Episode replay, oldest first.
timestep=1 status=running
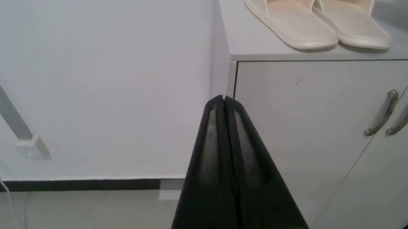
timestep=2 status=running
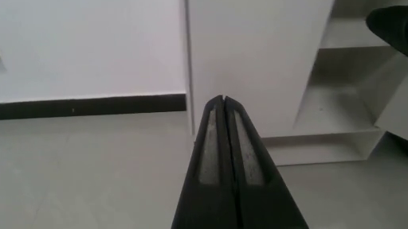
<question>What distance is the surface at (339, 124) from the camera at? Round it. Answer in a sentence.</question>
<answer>Seen from the camera, the surface at (339, 124) lies at a depth of 58cm.</answer>
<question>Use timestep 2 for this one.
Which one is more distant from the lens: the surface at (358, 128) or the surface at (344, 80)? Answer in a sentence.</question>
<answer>Of the surface at (358, 128) and the surface at (344, 80), the camera is farther from the surface at (344, 80).</answer>
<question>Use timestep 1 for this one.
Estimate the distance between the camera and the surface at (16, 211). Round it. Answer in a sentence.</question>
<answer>By my estimate, the surface at (16, 211) is 80cm from the camera.</answer>
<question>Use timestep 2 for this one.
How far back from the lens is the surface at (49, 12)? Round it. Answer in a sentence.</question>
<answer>Along the camera's viewing axis, the surface at (49, 12) is 57cm out.</answer>
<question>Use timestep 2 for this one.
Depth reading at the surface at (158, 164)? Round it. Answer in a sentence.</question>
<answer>Relative to the camera, the surface at (158, 164) sits at a depth of 64cm.</answer>
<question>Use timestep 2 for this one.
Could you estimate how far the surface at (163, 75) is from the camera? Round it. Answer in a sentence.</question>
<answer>The distance between the camera and the surface at (163, 75) comes out to 70cm.</answer>
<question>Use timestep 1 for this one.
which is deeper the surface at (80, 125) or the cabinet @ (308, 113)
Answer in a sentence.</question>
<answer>Between the surface at (80, 125) and the cabinet @ (308, 113), the more distant from the lens is the surface at (80, 125).</answer>
